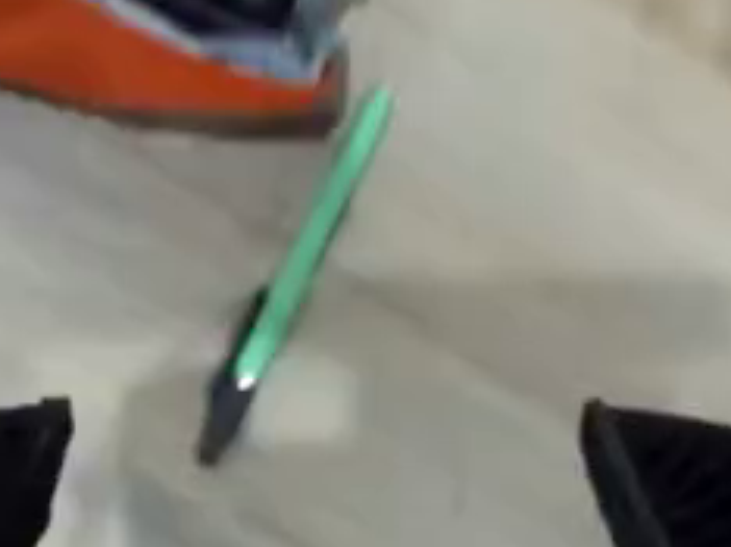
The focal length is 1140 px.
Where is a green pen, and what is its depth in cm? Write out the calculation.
Position in the image: (282, 298)
Opposite edges: (199, 458), (384, 89)
Size in pixels = √((384 − 199)² + (458 − 89)²) = 413 px
Physical size ≈ 14.4 cm
Distance = focal length × physical size / size in pixels = 1140 × 14.4 / 413 = 39.7 cm
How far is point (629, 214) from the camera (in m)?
0.41
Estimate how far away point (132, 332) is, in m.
0.40
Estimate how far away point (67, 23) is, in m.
0.32
